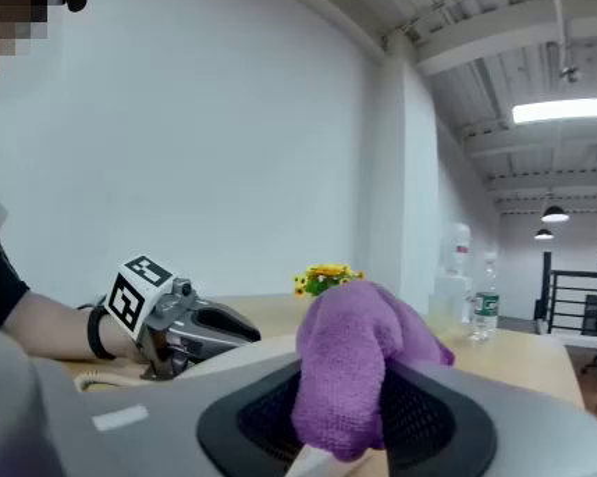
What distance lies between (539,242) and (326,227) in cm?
534.5

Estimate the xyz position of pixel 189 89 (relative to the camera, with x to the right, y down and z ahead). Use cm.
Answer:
(-51.9, -66.3, 84.2)

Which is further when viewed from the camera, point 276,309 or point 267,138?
point 267,138

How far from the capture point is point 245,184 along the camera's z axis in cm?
96.8

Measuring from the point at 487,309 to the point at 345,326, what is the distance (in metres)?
0.534

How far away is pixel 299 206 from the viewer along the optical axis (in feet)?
3.573

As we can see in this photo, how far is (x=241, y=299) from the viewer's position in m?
0.832

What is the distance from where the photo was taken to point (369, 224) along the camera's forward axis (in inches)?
51.87

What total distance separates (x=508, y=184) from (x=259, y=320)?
5.238 metres

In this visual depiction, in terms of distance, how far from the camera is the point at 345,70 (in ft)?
4.193

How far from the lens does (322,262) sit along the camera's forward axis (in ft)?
3.699

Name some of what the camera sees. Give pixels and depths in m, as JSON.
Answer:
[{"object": "cloth", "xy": [347, 367], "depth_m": 0.069}]

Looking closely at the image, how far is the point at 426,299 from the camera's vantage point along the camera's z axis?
121.7 centimetres

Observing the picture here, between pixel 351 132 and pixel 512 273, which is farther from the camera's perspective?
pixel 512 273

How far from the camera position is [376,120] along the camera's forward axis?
4.558 feet

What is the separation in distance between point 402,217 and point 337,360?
1.225 metres

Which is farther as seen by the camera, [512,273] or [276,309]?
[512,273]

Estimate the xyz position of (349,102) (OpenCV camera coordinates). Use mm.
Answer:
(307, -942, 1282)
